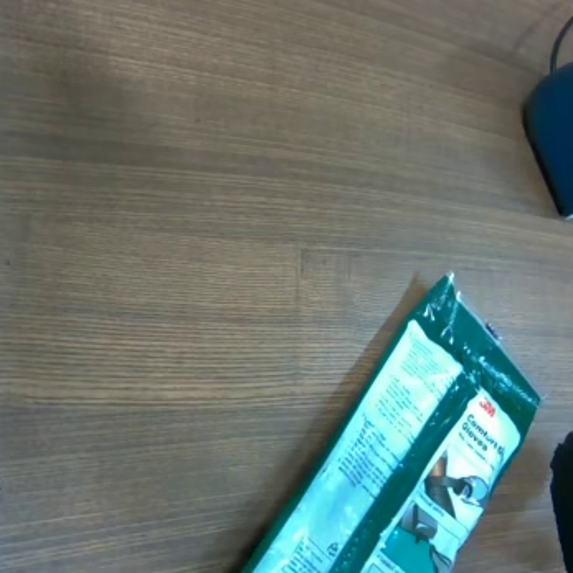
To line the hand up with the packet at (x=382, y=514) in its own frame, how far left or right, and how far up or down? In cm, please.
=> Shift 6.8 centimeters right and 21.0 centimeters down.
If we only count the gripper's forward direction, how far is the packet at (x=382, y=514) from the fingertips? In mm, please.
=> Looks like 166 millimeters.
